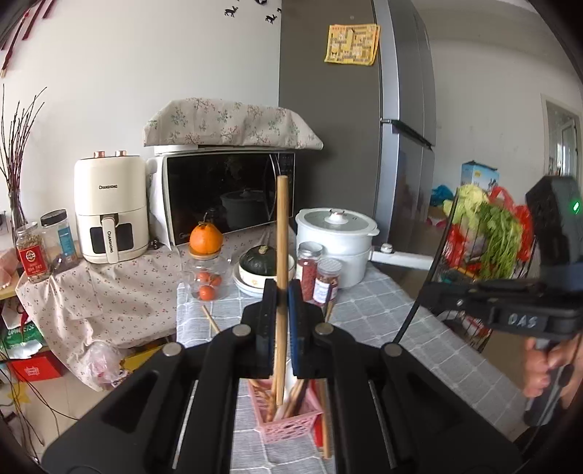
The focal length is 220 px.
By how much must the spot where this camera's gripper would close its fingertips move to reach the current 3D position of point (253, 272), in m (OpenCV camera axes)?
(-0.072, 0.071, 0.421)

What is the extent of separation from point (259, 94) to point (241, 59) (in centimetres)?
20.3

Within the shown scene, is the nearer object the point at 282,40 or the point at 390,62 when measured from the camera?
the point at 390,62

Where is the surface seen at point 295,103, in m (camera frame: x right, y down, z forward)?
(0.063, -0.577, 0.907)

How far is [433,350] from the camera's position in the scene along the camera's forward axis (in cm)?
35.3

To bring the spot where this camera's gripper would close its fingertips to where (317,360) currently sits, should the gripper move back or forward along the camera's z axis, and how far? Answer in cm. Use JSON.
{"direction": "back", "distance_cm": 6.2}

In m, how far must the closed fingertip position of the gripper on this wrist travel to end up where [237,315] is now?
0.410

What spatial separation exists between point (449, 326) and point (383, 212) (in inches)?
18.40

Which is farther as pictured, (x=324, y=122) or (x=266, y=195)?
(x=324, y=122)

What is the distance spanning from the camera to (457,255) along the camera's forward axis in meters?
0.491

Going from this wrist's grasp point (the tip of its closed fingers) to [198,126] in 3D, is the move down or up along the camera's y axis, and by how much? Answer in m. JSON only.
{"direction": "up", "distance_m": 0.288}

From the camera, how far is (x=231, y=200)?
2.115 ft

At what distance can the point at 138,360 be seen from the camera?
1.633ft

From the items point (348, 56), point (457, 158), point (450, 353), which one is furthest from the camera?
point (457, 158)

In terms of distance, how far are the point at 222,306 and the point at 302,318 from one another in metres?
0.484

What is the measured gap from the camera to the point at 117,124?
0.571m

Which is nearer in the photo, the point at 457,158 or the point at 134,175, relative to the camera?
the point at 134,175

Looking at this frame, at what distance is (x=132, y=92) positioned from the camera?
0.566 meters

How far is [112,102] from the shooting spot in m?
0.527

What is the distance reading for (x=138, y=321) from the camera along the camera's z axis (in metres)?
0.529

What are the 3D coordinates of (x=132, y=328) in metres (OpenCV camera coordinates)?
(-0.437, 0.289, 0.505)

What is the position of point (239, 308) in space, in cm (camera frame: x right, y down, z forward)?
(-10.3, 19.1, 51.3)

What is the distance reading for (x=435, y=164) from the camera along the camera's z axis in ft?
7.705

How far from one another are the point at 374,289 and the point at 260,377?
1.993 ft

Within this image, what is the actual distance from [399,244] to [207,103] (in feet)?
2.974

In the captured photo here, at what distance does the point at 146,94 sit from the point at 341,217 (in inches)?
32.01

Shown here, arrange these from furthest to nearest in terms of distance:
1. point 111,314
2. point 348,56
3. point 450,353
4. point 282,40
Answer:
point 282,40, point 348,56, point 111,314, point 450,353
